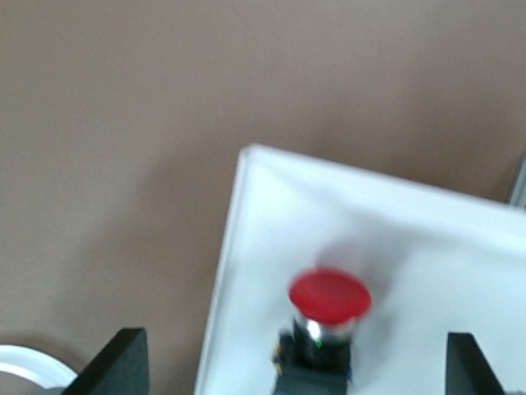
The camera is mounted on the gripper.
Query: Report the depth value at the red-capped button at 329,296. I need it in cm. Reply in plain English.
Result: It's roughly 23.7 centimeters from the lens.
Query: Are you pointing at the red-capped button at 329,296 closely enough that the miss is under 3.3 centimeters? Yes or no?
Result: yes
